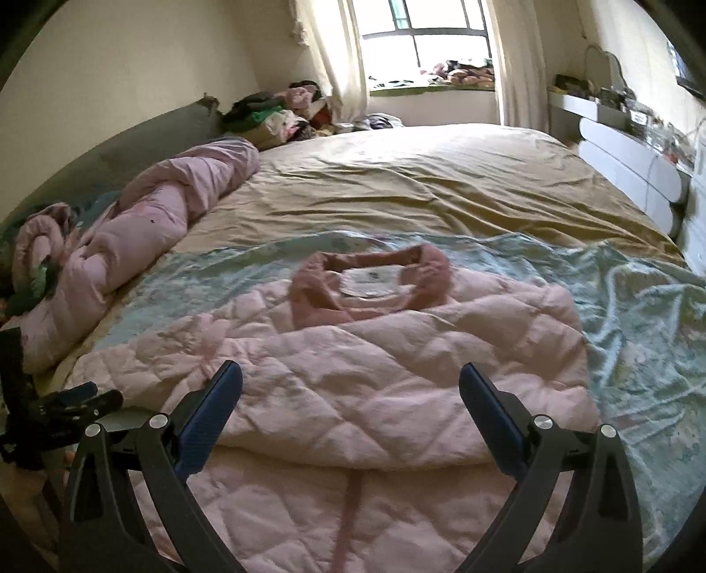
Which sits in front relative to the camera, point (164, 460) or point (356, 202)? Point (164, 460).
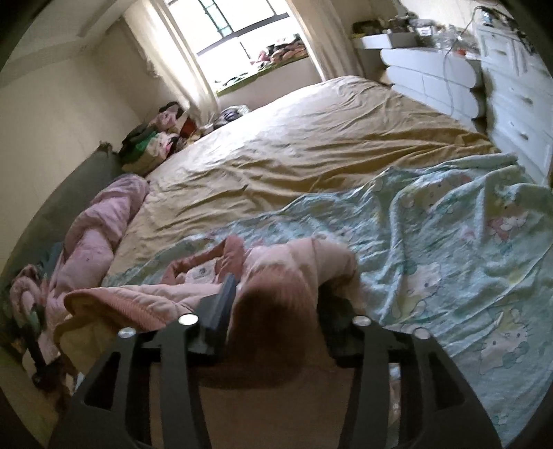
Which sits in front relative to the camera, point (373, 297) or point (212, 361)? Point (212, 361).
